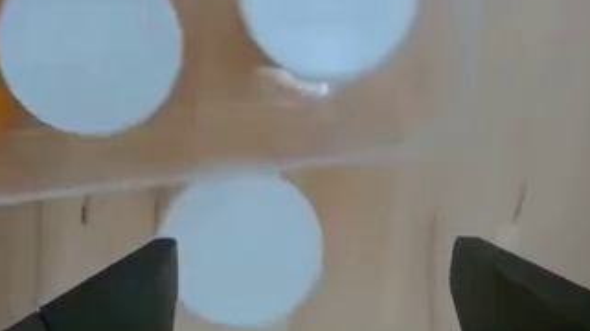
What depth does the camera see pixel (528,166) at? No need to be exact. 24 centimeters
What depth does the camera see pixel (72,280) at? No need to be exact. 22 centimeters
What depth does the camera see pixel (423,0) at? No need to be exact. 22 centimeters
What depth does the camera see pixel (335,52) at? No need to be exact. 15 centimeters
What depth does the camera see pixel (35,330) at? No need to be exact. 7 centimeters
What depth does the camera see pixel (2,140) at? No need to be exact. 21 centimeters
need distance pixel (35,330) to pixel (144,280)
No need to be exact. 2 centimeters
